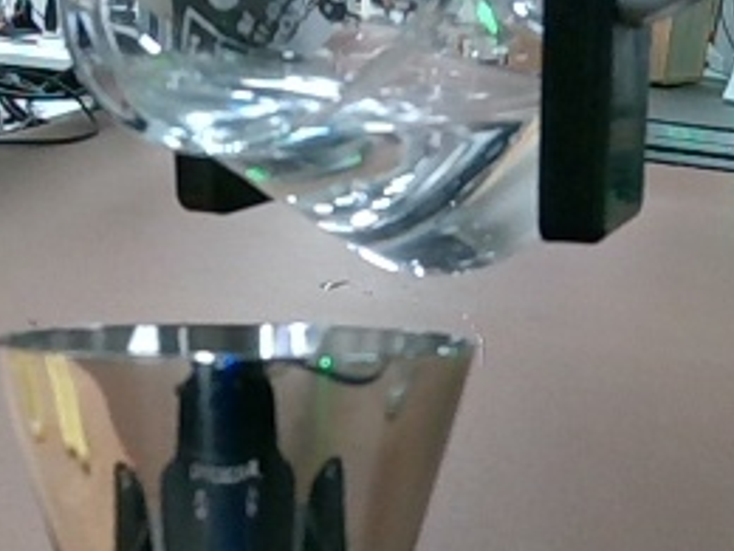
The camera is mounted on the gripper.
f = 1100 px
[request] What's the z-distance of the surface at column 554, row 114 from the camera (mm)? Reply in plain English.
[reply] The surface at column 554, row 114 sits 192 millimetres from the camera.
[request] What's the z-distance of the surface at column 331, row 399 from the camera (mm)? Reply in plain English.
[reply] The surface at column 331, row 399 sits 105 millimetres from the camera.
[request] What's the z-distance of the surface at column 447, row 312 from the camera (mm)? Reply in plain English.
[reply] The surface at column 447, row 312 sits 569 millimetres from the camera.
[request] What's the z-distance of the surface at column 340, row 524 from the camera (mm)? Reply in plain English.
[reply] The surface at column 340, row 524 sits 102 millimetres from the camera.
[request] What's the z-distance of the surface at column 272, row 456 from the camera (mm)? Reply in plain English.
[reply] The surface at column 272, row 456 sits 101 millimetres from the camera.
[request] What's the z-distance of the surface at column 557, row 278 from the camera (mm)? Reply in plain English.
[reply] The surface at column 557, row 278 sits 668 millimetres from the camera.
